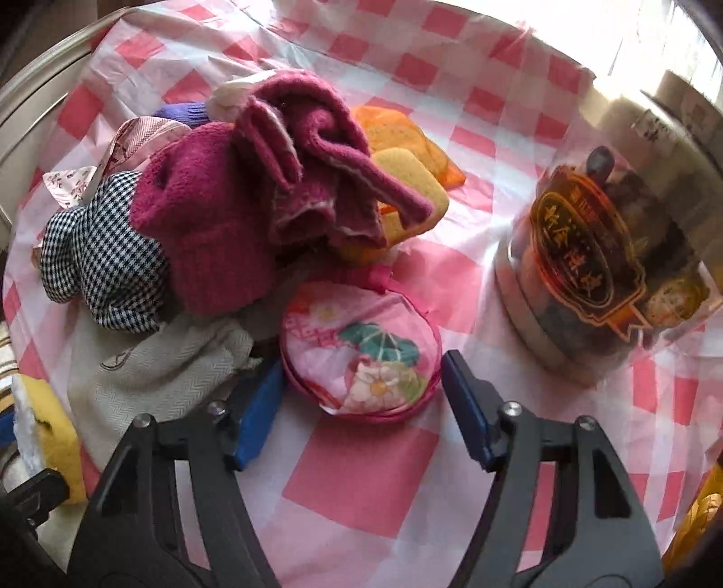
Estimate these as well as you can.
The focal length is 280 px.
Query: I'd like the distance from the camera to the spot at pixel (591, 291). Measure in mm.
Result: 91
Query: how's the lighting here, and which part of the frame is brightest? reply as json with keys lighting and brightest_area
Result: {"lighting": "bright light, looks like daylight", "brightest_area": "top right"}
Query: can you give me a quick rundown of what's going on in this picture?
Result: a black gripper with blue on its fingers is reaching over a table with a checked cloth. its fingers are on either side of a small floral pouch, next to a pile of mixed fabric and knitted items. a clear plastic jar with a dark label stands off to the right.
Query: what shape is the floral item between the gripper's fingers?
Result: it's round, like a flat disc.
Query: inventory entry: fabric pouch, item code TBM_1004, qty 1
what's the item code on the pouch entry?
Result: TBM_1004
